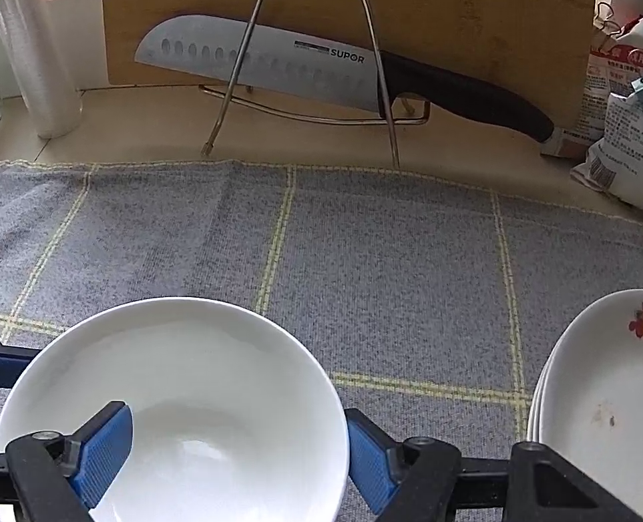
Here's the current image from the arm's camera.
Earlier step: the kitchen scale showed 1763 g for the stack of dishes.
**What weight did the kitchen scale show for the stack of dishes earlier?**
The scale showed 1763 g.

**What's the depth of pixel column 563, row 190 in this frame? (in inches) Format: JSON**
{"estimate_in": 14.2}

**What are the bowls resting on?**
A grey cloth with yellow lines

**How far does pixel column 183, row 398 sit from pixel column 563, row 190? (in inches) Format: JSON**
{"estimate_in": 13.1}

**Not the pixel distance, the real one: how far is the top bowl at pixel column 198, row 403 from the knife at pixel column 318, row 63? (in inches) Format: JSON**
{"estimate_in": 9.7}

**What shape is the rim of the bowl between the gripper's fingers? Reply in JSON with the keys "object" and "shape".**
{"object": "bowl", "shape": "round"}

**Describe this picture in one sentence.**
A gripper with blue pads is around a white bowl on a grey cloth, with more white dishes to the right and a black-handled knife behind a metal stand at the back.

